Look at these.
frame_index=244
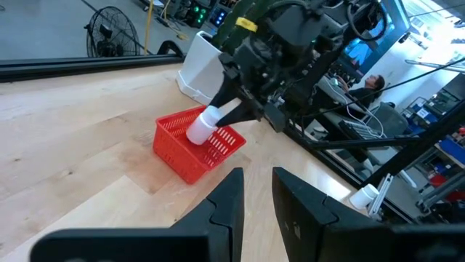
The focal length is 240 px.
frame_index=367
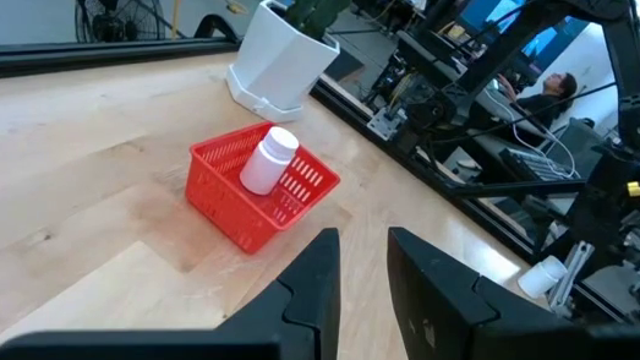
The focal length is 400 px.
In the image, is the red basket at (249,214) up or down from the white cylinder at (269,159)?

down

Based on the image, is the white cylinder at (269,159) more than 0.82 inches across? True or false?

true

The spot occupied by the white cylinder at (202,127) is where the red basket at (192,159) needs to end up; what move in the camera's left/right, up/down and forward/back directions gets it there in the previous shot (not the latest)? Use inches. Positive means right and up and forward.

+0.2, +1.9, +2.9

